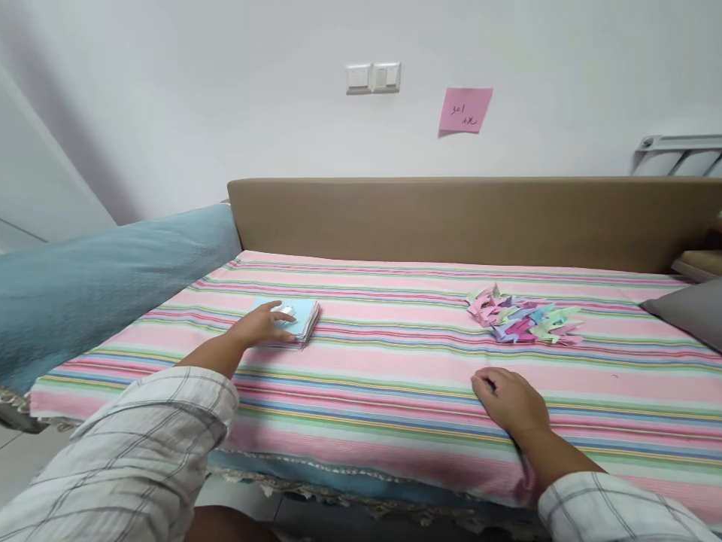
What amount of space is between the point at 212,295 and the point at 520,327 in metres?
0.76

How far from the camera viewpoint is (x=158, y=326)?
0.54 m

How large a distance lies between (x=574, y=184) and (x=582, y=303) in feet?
1.71

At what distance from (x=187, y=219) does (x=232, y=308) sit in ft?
1.65

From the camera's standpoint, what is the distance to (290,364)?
0.44 m

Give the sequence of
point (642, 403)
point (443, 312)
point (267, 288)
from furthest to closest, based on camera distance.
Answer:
point (267, 288) → point (443, 312) → point (642, 403)

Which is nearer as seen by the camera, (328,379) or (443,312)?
(328,379)

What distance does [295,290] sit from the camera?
0.71 meters

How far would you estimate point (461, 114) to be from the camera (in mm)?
776

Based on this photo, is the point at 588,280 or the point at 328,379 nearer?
the point at 328,379

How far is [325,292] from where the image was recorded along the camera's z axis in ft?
2.28

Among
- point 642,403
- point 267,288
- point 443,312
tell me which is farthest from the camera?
point 267,288

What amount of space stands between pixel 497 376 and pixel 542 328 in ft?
0.64

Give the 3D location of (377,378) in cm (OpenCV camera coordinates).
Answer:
(2.8, 24.3, 40.6)

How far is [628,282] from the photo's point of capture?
726mm

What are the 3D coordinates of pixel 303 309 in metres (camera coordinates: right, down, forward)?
(-0.128, 0.112, 0.527)

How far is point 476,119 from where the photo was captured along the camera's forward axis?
0.78 meters

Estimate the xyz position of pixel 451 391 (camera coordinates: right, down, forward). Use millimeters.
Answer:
(145, 259, 388)

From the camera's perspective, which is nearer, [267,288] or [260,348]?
[260,348]

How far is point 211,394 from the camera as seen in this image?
0.25 meters

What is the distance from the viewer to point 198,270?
0.75m

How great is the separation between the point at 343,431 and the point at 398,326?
10.64 inches

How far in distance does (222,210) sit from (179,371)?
90.1 cm
